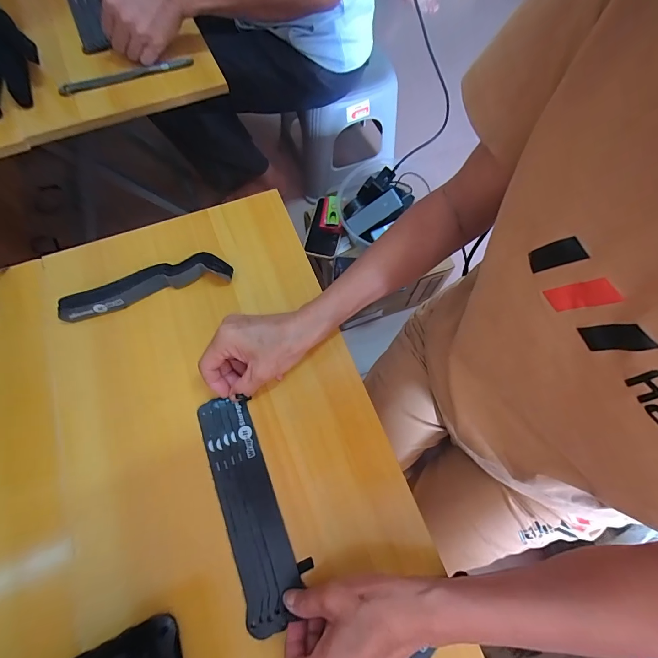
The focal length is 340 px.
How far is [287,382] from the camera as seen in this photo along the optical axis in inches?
13.84

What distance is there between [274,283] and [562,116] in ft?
0.956

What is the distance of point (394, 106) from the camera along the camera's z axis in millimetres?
904

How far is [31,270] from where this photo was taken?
0.400 m

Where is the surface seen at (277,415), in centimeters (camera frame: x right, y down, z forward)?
(-5.1, 8.7, 34.2)

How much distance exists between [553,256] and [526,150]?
70 mm

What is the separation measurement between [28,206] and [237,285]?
3.592ft

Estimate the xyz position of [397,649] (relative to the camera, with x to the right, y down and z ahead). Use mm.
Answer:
(46, 215, 228)

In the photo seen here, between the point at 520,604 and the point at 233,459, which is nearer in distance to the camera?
the point at 520,604

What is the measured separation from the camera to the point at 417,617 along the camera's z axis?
0.746ft

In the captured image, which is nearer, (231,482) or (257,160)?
(231,482)

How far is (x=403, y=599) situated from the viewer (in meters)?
0.233

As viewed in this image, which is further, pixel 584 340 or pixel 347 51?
pixel 347 51

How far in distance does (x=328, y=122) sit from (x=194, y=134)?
1.062ft

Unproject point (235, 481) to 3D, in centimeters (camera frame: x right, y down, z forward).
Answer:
(-8.7, 14.2, 31.6)

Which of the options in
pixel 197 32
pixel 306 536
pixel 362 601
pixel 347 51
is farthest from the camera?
pixel 347 51

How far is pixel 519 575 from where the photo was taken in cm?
24.7

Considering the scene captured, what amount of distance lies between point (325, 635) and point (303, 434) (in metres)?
0.151

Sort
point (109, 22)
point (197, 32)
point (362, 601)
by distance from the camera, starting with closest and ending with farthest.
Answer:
point (362, 601) → point (109, 22) → point (197, 32)

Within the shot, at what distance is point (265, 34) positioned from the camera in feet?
2.105

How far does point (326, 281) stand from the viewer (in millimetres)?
943

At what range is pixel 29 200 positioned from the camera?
1.036 metres

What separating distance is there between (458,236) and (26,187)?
126.4 centimetres
